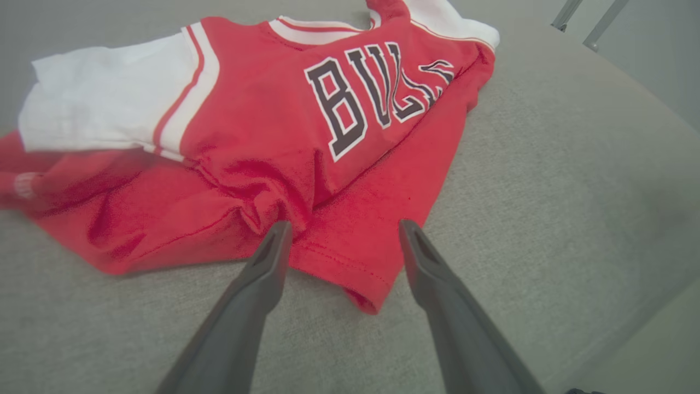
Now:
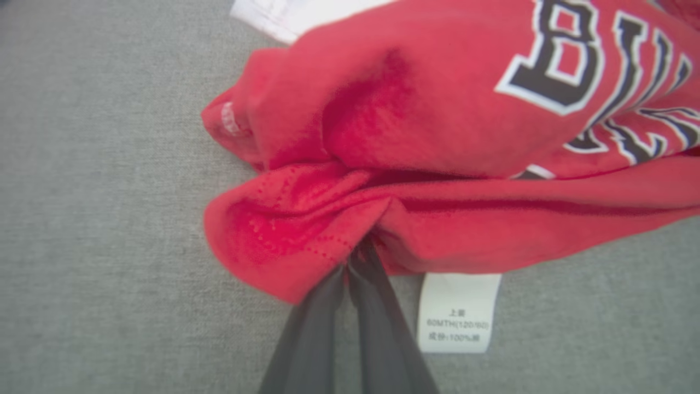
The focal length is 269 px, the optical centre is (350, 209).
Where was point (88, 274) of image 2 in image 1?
out of view
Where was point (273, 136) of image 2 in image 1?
moved
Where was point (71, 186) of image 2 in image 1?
out of view
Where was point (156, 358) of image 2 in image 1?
out of view
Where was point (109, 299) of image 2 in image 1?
out of view
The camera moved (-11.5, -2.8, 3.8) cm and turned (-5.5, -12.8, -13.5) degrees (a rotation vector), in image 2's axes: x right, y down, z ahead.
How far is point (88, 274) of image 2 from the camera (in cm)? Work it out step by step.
Same point in image 1: out of view, so can't triangulate
Depth ≈ 9.5 cm
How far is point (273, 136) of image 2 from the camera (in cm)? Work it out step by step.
Same point in image 1: it moved, so can't triangulate
Depth ≈ 7.0 cm
